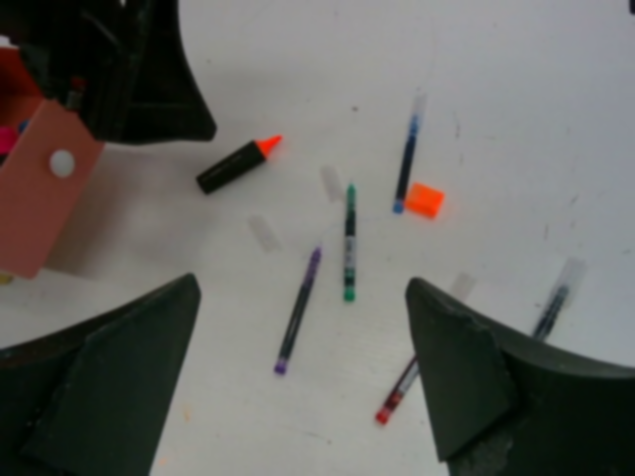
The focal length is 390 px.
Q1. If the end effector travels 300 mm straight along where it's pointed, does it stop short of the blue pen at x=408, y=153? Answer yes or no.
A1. No.

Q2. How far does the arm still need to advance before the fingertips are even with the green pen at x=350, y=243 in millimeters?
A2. 143

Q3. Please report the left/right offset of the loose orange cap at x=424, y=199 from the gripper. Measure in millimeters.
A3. right 104

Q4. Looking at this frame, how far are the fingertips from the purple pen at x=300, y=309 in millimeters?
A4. 193

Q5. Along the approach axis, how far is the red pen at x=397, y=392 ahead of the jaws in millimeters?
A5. 19

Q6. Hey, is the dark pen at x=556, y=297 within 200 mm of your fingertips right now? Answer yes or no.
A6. No.

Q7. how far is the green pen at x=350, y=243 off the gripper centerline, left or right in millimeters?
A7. right 35

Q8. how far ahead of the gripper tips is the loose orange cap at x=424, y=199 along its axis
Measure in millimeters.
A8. 179

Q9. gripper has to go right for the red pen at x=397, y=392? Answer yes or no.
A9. Yes.

